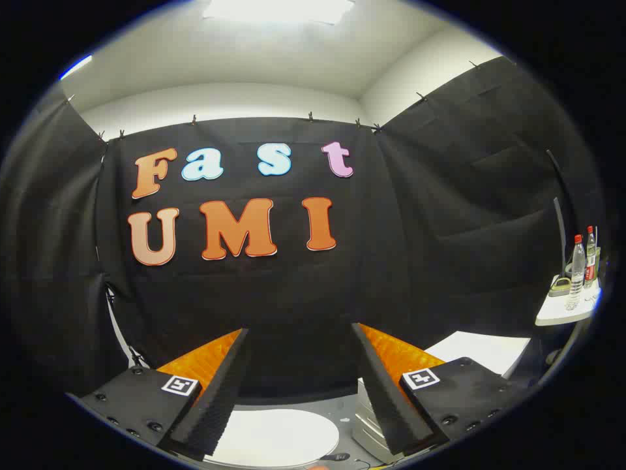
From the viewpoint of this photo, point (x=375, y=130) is 1486 mm away.
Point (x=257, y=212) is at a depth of 1086 mm.
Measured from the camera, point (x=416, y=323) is 1117 mm away.
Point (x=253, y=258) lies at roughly 1038 mm from the camera.
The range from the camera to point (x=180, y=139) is 1093 mm.
